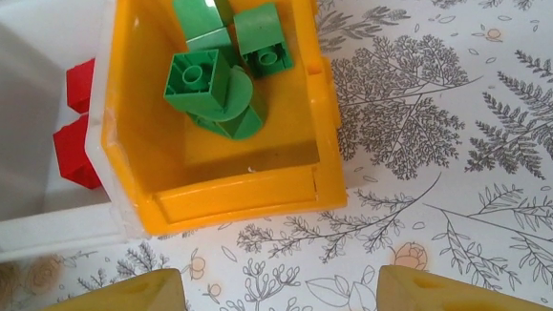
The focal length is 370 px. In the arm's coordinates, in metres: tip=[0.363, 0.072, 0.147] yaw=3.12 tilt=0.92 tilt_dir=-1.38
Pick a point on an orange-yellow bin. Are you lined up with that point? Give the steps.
Orange-yellow bin: pixel (221, 185)
Going straight down, the gripper lands at: (341, 306)
Offset right in the picture ≈ -0.055 m
Offset up in the picture ≈ 0.061 m
Picture right, in the arm's axes = (cos(yaw), sin(yaw)) = (cos(3.12), sin(3.12)) = (-1.000, 0.022)
Picture up, in the arm's axes = (-sin(yaw), cos(yaw)) = (-0.022, -1.000)
Move = offset right * picture right + offset up * picture up = -0.055 * (-1.000, 0.022) + 0.061 * (-0.022, -1.000) = (0.054, -0.062) m
Target = tip + move = (0.363, 0.072) + (0.054, -0.062) = (0.417, 0.010) m
Distance to move = sqrt(0.054^2 + (-0.062)^2) = 0.082 m
Lined up (within 0.02 m)? 0.082 >= 0.02, so no
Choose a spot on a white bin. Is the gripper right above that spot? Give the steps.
White bin: pixel (25, 200)
Going straight down, the gripper lands at: (341, 306)
Offset right in the picture ≈ -0.222 m
Offset up in the picture ≈ 0.074 m
Picture right, in the arm's axes = (cos(yaw), sin(yaw)) = (cos(3.12), sin(3.12)) = (-1.000, 0.022)
Picture up, in the arm's axes = (-sin(yaw), cos(yaw)) = (-0.022, -1.000)
Move = offset right * picture right + offset up * picture up = -0.222 * (-1.000, 0.022) + 0.074 * (-0.022, -1.000) = (0.220, -0.079) m
Target = tip + move = (0.363, 0.072) + (0.220, -0.079) = (0.583, -0.007) m
Distance to move = sqrt(0.220^2 + (-0.079)^2) = 0.234 m
Lined up (within 0.02 m)? 0.234 >= 0.02, so no
